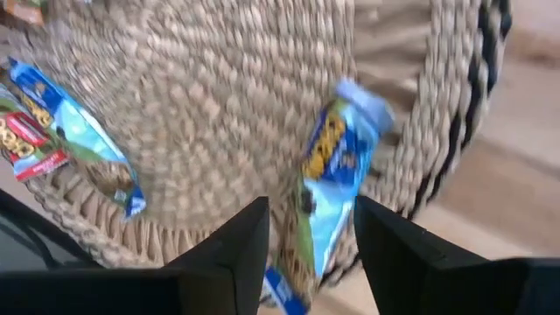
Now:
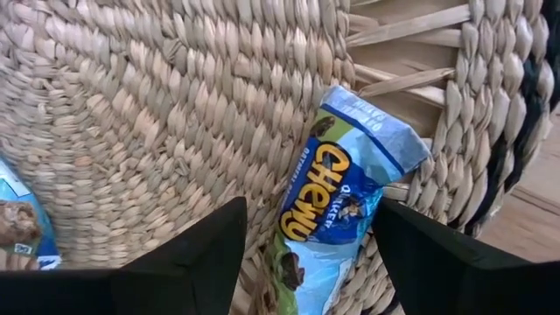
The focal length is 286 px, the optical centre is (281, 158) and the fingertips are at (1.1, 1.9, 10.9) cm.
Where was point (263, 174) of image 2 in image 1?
[292, 143]
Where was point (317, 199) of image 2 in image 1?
[324, 152]
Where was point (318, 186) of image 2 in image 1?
[326, 144]
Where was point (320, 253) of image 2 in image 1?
[328, 191]
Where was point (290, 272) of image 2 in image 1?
[307, 203]
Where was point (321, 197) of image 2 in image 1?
[327, 150]
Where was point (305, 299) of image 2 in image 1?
[318, 226]
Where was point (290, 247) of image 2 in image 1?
[307, 186]
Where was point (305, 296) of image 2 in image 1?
[317, 223]
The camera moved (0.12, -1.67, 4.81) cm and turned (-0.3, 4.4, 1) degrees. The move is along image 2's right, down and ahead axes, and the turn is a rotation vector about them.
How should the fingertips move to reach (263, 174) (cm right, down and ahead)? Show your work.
Same point in image 1: (292, 143)
Lens distortion: small
With the camera's turn undone = (292, 143) rotated by (0.3, -4.4, -1) degrees = (270, 141)
Disparity in y = 141 − 174 = -33 px
Pixels from centre = 141 − 158 = -17 px
Depth = (focal length × move down − pixels from centre × move ahead) ÷ disparity = (286 × (-1.67) − (-17) × 4.81) ÷ (-33) = (-477.62 − (-81.77)) ÷ (-33) = -395.85 ÷ (-33) = 12.0 cm
Right of the camera = (x − centre x) × depth ÷ focal length = (263 − 281) × 12.0 ÷ 286 = -0.8 cm
Down from the camera = (y − centre y) × depth ÷ focal length = (174 − 158) × 12.0 ÷ 286 = 0.7 cm
Offset = (right, down, depth) − fingertips = (-0.8, 0.7, 12.0) − (1.1, 1.9, 10.9) = (-1.9, -1.2, 1.1) cm
Would closing now pinch that exact spot? maybe
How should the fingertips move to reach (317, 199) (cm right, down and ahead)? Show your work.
Same point in image 1: (324, 152)
Lens distortion: small
With the camera's turn undone = (324, 152) rotated by (0.3, -4.4, -1) degrees = (302, 150)
Disparity in y = 150 − 199 = -49 px
Pixels from centre = 150 − 158 = -8 px
Depth = (focal length × move down − pixels from centre × move ahead) ÷ disparity = (286 × (-1.67) − (-8) × 4.81) ÷ (-49) = (-477.62 − (-38.48)) ÷ (-49) = -439.14 ÷ (-49) = 9.0 cm
Right of the camera = (x − centre x) × depth ÷ focal length = (317 − 281) × 9.0 ÷ 286 = 1.1 cm
Down from the camera = (y − centre y) × depth ÷ focal length = (199 − 158) × 9.0 ÷ 286 = 1.3 cm
Offset = (right, down, depth) − fingertips = (1.1, 1.3, 9.0) − (1.1, 1.9, 10.9) = (0.0, -0.6, -1.9) cm
Would closing now pinch that exact spot? maybe
